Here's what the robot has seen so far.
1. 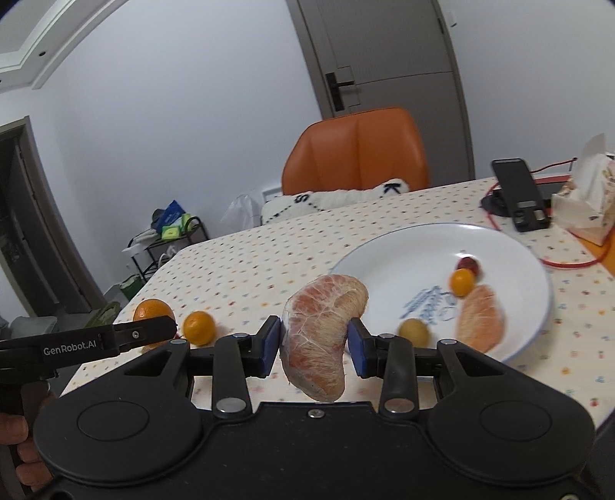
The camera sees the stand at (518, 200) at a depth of 316 mm.
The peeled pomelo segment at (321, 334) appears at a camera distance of 124 mm.
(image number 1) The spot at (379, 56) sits 1335 mm from the camera.
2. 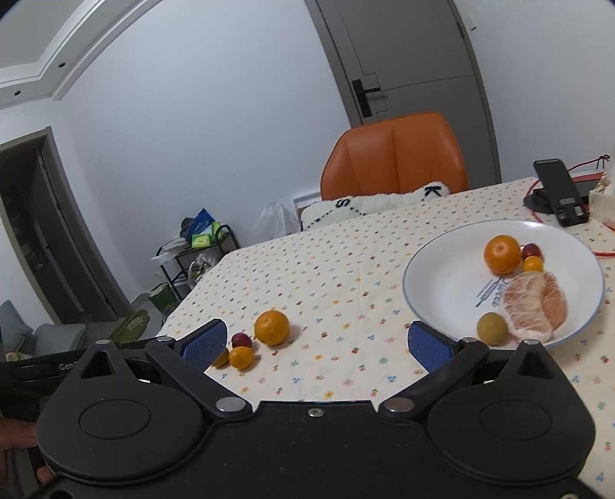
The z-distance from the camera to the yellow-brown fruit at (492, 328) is 189 mm.
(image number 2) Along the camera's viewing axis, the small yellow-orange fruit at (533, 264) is 226 mm out.
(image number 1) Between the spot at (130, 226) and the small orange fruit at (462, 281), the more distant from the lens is the spot at (130, 226).
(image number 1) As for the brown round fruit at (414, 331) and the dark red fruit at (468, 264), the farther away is the dark red fruit.
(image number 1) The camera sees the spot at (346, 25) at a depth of 1251 mm.
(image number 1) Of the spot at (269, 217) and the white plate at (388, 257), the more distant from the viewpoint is the spot at (269, 217).
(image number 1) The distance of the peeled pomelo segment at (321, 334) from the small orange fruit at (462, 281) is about 171 mm.
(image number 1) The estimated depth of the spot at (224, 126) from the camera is 1618 mm.
